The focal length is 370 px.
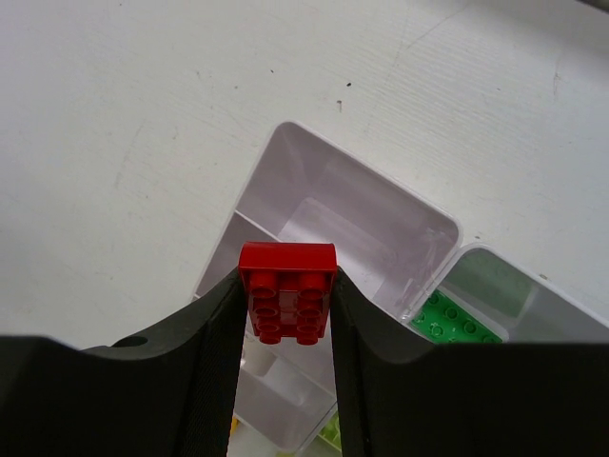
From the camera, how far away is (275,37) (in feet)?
1.045

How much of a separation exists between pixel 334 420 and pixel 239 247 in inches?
5.54

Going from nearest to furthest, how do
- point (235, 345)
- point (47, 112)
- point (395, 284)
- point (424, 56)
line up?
point (235, 345), point (395, 284), point (424, 56), point (47, 112)

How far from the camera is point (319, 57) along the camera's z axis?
1.027 ft

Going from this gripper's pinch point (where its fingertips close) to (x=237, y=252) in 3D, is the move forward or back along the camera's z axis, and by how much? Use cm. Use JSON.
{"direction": "forward", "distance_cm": 5.4}

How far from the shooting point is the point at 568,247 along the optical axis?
0.277m

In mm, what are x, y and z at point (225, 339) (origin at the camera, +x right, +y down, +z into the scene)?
(-22, 28, 101)

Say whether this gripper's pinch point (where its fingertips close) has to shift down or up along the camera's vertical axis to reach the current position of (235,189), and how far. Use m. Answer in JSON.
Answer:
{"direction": "up", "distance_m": 0.052}

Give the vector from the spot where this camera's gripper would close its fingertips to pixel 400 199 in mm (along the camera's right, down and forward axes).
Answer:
(48, -32, 16)

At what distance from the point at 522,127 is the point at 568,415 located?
317 millimetres

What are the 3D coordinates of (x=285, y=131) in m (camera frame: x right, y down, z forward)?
(-0.009, -0.047, 0.171)

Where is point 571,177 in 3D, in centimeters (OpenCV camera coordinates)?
(20.5, -4.3, 28.4)

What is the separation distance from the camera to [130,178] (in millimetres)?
312

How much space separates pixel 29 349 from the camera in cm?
3.4

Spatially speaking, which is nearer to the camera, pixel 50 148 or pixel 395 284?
pixel 395 284

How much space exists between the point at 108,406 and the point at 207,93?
310 millimetres

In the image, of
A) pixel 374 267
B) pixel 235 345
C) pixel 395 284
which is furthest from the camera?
pixel 374 267

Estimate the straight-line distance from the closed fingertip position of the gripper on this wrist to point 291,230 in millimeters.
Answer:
144

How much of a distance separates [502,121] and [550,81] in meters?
0.051

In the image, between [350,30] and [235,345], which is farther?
[350,30]

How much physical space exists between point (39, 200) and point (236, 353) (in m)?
0.294

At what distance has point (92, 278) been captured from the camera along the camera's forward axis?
11.96 inches

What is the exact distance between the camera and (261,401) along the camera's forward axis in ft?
0.822

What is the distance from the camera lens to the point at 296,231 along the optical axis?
29.2cm

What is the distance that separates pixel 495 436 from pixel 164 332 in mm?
70

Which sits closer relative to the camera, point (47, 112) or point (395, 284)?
point (395, 284)

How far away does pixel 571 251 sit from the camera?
0.277 m
